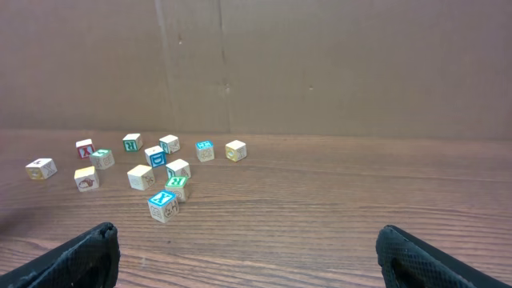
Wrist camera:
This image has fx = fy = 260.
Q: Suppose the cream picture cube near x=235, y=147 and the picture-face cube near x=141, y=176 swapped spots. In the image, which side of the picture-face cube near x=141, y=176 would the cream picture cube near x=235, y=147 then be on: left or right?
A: Left.
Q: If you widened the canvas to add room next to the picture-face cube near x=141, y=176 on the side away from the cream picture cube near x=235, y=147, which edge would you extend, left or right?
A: Left.
